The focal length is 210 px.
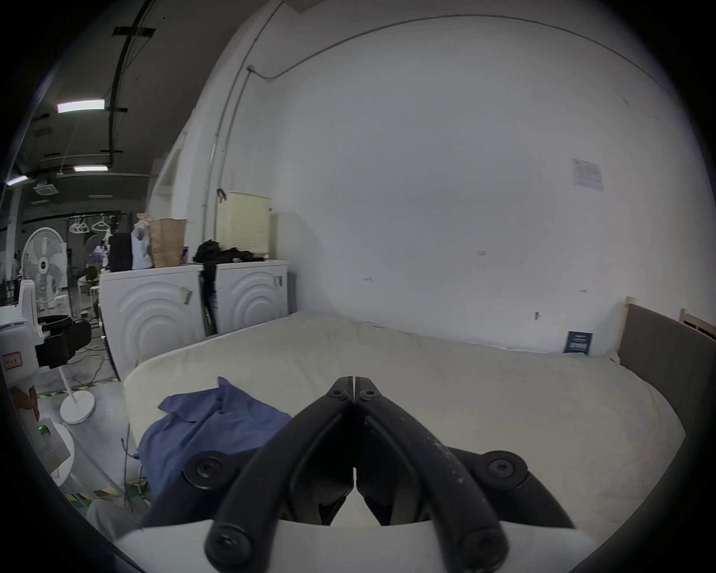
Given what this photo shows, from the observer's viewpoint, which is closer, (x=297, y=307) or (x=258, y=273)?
(x=258, y=273)

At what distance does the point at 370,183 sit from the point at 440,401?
1209mm

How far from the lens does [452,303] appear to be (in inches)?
41.58

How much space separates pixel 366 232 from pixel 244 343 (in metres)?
0.91

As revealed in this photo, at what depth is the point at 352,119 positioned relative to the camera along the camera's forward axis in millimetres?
1211

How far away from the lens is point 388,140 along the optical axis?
1117mm

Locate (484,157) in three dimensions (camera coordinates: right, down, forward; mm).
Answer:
(679, -692, 864)

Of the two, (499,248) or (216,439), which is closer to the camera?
(216,439)

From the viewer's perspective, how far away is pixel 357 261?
1.33 meters

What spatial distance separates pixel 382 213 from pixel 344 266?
418 mm

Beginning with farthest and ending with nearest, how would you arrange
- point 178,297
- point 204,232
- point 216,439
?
1. point 204,232
2. point 178,297
3. point 216,439

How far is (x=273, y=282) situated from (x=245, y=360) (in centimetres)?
75.8

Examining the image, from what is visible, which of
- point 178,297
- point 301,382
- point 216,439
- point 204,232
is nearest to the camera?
point 216,439

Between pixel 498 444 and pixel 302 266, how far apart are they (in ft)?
5.06

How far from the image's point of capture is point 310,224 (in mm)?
1490

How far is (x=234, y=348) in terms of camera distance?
0.76 metres

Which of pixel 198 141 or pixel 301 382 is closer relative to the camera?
pixel 301 382

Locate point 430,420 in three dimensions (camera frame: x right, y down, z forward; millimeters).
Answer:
(183, 337, 449)

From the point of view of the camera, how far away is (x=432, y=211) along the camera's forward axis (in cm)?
105.8

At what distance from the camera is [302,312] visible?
134.4 cm

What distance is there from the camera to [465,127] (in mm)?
877

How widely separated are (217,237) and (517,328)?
6.578ft

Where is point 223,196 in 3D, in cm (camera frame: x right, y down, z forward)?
(-96.9, -65.5, 124.0)
